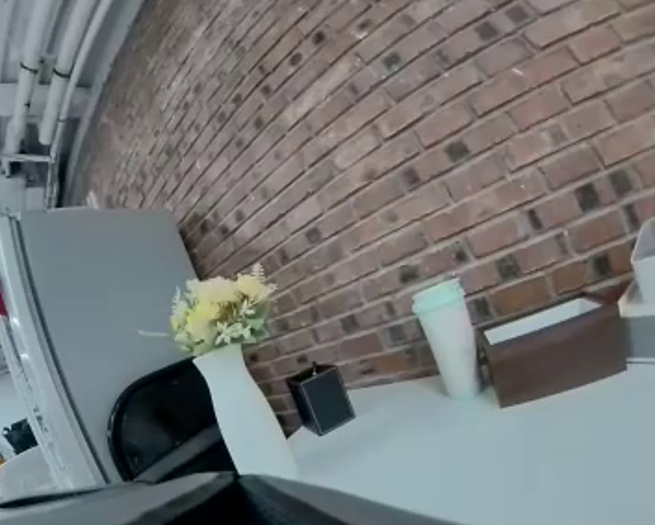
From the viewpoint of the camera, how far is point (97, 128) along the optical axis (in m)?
1.293

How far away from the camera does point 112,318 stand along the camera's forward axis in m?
0.562

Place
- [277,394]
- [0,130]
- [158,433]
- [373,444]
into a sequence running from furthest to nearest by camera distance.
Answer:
[0,130] > [277,394] > [158,433] > [373,444]

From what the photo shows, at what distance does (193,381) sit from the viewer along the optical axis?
2.064ft

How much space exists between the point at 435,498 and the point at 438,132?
2.088 ft

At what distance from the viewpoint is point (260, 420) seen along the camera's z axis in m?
0.369

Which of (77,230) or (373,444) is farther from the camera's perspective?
(77,230)

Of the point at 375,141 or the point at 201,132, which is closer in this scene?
the point at 375,141

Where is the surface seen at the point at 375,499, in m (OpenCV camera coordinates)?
(0.084, 0.288, 0.287)

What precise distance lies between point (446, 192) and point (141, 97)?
50.39 inches

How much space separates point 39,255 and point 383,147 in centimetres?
86.5

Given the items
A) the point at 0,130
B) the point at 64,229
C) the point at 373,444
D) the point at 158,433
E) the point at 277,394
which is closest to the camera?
the point at 373,444

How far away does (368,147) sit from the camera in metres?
0.678

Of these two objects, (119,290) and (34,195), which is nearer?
(119,290)

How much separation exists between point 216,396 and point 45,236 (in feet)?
2.106

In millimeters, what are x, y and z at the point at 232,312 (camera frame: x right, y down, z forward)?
(-133, 69, 383)

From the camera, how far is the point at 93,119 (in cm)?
131.6

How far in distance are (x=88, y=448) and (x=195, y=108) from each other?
3.657ft

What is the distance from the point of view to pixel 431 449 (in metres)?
0.362

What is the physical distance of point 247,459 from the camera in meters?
0.343

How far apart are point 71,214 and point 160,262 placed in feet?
1.013

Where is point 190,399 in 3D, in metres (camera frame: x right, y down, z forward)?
(-0.338, 0.346, 0.591)

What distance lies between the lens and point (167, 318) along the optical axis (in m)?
0.705
